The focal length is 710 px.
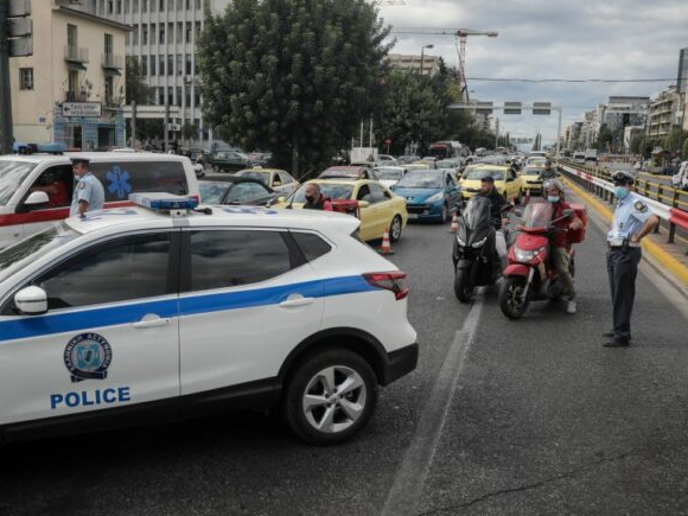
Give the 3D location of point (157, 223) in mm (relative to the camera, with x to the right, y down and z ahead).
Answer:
(-1203, -222, 4496)

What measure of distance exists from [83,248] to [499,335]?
5.33 meters

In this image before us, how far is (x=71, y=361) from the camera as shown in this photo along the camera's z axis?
4.05m

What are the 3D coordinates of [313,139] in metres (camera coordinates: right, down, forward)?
(-1.27, -4.90, 29.47)

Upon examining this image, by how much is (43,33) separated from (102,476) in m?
49.3

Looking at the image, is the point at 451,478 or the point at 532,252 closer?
the point at 451,478

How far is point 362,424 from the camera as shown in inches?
199

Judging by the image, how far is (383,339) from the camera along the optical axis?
5119 mm

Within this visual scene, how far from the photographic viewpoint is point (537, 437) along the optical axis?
5291 mm

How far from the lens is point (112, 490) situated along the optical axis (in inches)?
164

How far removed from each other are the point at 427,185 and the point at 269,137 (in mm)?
10068

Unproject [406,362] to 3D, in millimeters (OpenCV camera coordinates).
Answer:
(447, 763, 5287)

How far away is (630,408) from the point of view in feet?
19.7

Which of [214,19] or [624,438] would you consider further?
[214,19]

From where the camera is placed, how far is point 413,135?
2644 inches

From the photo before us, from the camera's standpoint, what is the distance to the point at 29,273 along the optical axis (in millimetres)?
4054

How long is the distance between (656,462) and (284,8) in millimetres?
26092

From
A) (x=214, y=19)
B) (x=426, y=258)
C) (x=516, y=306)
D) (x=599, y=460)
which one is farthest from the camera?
(x=214, y=19)

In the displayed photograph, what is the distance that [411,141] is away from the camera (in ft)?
227

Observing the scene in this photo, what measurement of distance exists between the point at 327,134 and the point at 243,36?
5190 millimetres

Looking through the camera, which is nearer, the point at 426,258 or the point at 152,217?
the point at 152,217

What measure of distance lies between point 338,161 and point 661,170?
188 feet

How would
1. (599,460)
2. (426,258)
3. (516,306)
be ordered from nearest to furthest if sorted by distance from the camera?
(599,460) < (516,306) < (426,258)
